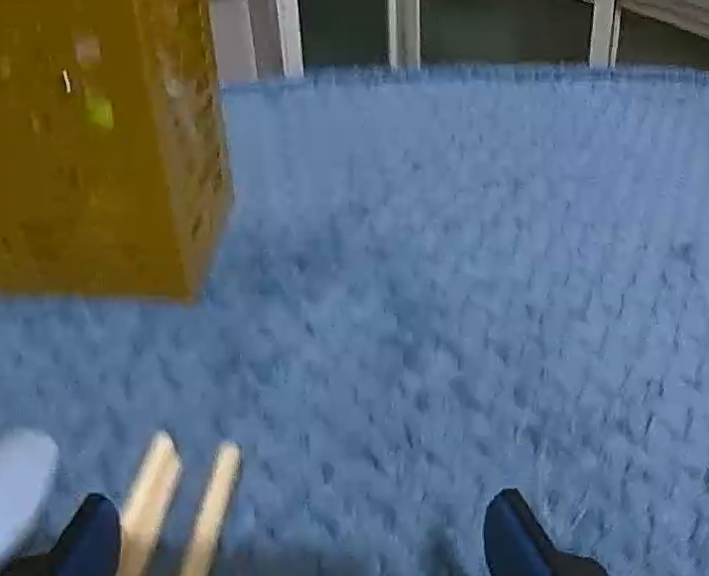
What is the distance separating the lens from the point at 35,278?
0.696 ft

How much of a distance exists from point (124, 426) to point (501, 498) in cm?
11.6

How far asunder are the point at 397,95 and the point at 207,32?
168 millimetres

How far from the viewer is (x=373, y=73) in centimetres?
38.3

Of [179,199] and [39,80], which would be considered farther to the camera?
[179,199]

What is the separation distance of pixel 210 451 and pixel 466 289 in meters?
0.107

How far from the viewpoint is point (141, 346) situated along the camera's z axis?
19.7cm

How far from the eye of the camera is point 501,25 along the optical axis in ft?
3.646

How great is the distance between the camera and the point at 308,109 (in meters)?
0.347

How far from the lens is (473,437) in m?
0.168

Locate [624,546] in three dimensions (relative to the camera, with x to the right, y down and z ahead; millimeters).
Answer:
(72, 66, 139)

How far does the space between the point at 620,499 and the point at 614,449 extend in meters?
0.017

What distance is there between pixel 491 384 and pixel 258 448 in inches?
2.88

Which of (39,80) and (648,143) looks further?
(648,143)

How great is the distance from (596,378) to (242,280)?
13.0cm

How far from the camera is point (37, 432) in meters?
0.167

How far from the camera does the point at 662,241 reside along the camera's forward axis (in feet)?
0.803

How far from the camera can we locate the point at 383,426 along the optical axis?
0.172 metres

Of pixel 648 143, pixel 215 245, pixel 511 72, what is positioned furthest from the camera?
pixel 511 72

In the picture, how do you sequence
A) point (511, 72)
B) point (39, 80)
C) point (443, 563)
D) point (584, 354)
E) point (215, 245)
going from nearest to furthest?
point (443, 563)
point (39, 80)
point (584, 354)
point (215, 245)
point (511, 72)

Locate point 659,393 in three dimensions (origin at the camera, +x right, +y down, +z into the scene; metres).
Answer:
(0.101, 0.032, 0.181)

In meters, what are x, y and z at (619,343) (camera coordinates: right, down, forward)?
(0.092, 0.018, 0.197)

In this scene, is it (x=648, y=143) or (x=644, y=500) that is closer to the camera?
(x=644, y=500)
